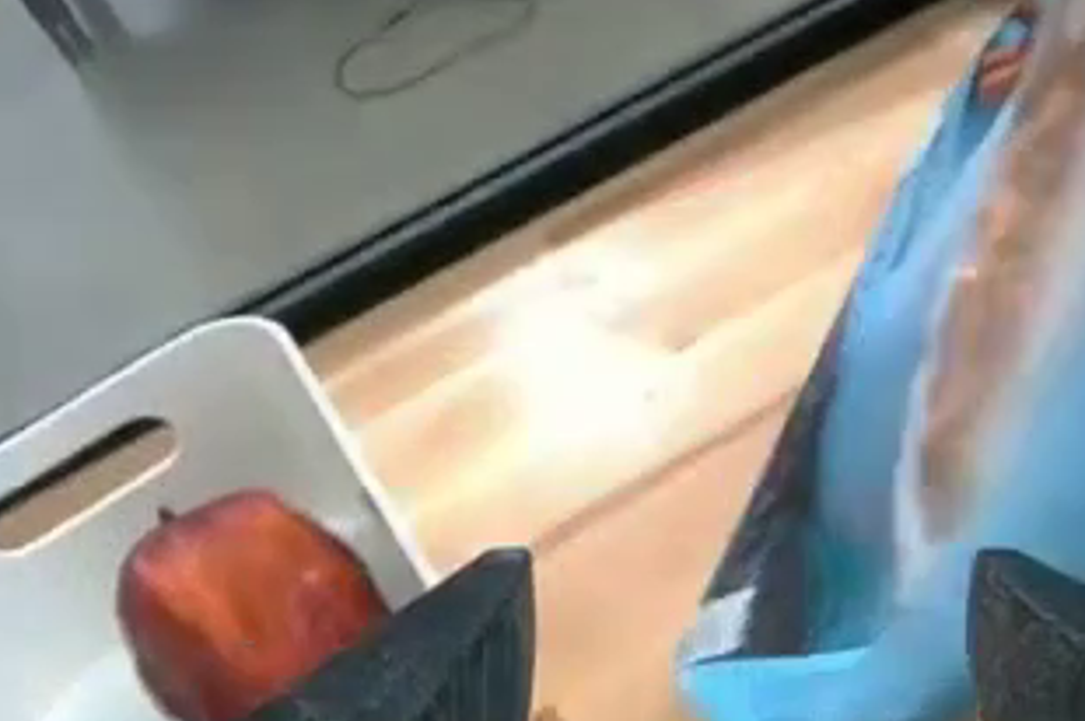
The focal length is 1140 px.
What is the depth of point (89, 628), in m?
0.326
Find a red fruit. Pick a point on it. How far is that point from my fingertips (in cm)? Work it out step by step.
Where the fingertips would meet: pixel (755, 597), depth ≈ 11.0 cm
Red fruit: pixel (246, 593), depth ≈ 26.3 cm
Forward = object depth − fingertip depth = 26.3 − 11.0 = 15.3 cm
Right of the fingertips ≈ -10.4 cm
Down from the fingertips ≈ 2.6 cm
Distance = √(forward² + right² + down²) = √(15.3² + (-10.4)² + 2.6²) = 18.7 cm
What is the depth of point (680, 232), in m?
0.397
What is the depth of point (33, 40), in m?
2.645
